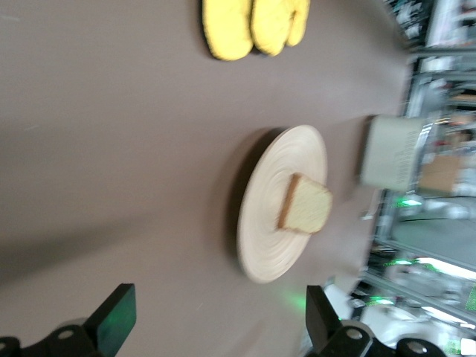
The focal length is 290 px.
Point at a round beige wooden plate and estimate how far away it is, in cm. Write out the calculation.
Pixel: (268, 249)
Opposite edges: (256, 282), (304, 125)
Apparent size = sqrt((304 - 256)^2 + (282 - 125)^2) = 164 px
Physical size: about 28.9 cm
Distance from the camera = focal length * physical size / apparent size = 290 * 28.9 / 164 = 51.1 cm
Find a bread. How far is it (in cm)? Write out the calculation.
Pixel: (308, 201)
Opposite edges: (299, 231), (314, 181)
Apparent size = sqrt((314 - 299)^2 + (231 - 181)^2) = 52 px
Physical size: about 10.7 cm
Distance from the camera = focal length * physical size / apparent size = 290 * 10.7 / 52 = 59.7 cm
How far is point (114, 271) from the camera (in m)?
0.311
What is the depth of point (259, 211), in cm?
48.3
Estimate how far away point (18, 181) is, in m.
0.222
